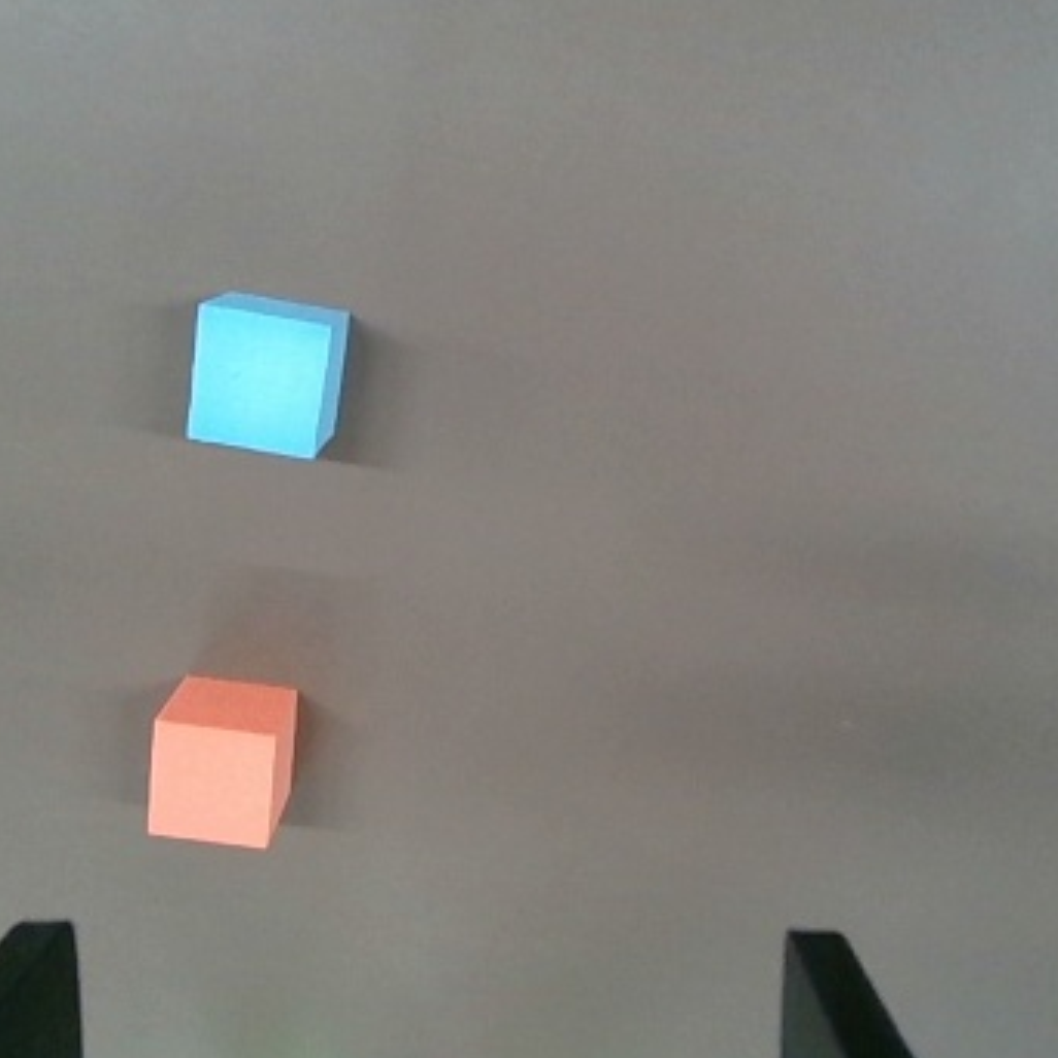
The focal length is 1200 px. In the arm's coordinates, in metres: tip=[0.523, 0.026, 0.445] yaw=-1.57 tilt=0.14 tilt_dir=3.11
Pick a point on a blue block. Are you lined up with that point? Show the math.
Blue block: pixel (270, 360)
Going straight down, the gripper lands at: (494, 417)
Error right in the picture ≈ -0.098 m
Error up in the picture ≈ 0.037 m
Picture right, in the arm's axes = (cos(yaw), sin(yaw)) = (cos(-1.57), sin(-1.57)) = (0.001, -1.000)
Picture up, in the arm's axes = (-sin(yaw), cos(yaw)) = (1.000, 0.001)
Move = error right × picture right + error up × picture up = -0.098 × (0.001, -1.000) + 0.037 × (1.000, 0.001) = (0.037, 0.098) m
New position = tip + move = (0.523, 0.026) + (0.037, 0.098) = (0.560, 0.124) m
Length of the move = √(0.037² + 0.098²) = 0.105 m
Lined up (within 0.02 m)? 0.105 ≥ 0.02, so no
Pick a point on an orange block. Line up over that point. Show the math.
Orange block: pixel (221, 756)
Going straight down, the gripper lands at: (494, 417)
Error right in the picture ≈ -0.134 m
Error up in the picture ≈ -0.155 m
Picture right, in the arm's axes = (cos(yaw), sin(yaw)) = (cos(-1.57), sin(-1.57)) = (0.001, -1.000)
Picture up, in the arm's axes = (-sin(yaw), cos(yaw)) = (1.000, 0.001)
Move = error right × picture right + error up × picture up = -0.134 × (0.001, -1.000) + (-0.155) × (1.000, 0.001) = (-0.155, 0.134) m
New position = tip + move = (0.523, 0.026) + (-0.155, 0.134) = (0.368, 0.160) m
Length of the move = √((-0.155)² + 0.134²) = 0.205 m
Already lined up (within 0.02 m)? 0.205 ≥ 0.02, so no
